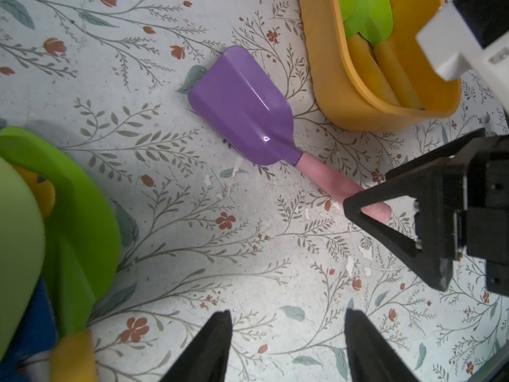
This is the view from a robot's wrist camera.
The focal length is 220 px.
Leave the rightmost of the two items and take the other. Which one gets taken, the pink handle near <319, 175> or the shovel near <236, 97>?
the shovel
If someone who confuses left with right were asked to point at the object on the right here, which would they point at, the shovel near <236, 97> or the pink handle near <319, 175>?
the shovel
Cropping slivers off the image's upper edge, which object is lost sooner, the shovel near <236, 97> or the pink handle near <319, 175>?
the shovel
